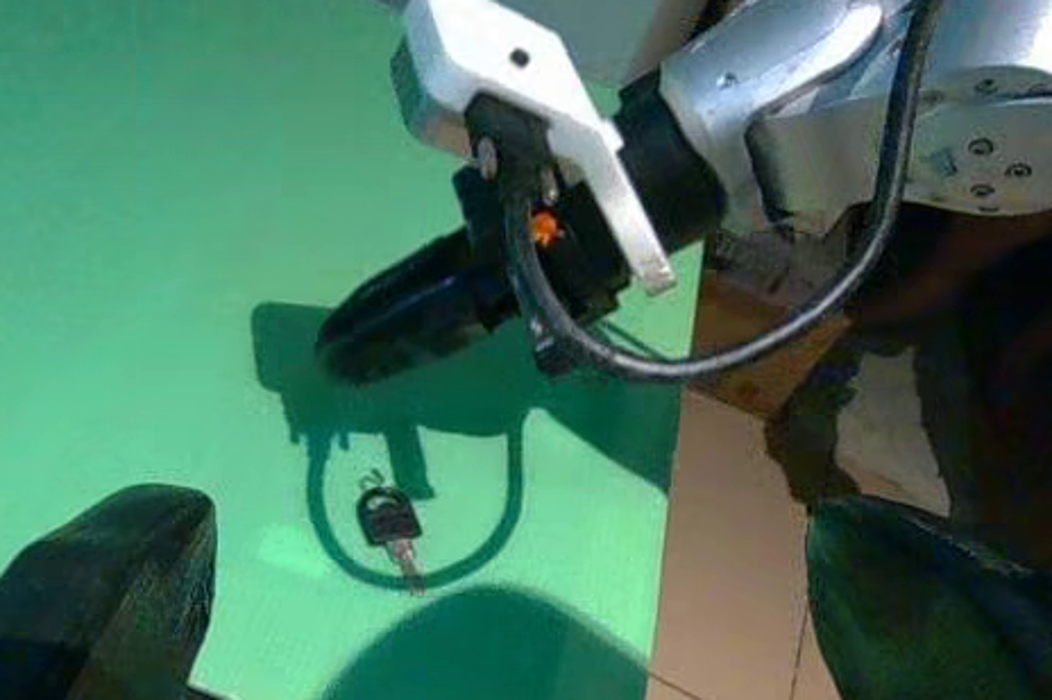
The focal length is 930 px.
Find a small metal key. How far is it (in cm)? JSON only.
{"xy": [384, 508], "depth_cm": 33.0}
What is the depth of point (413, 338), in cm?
28.7
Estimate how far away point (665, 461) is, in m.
0.388
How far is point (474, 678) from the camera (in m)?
0.307
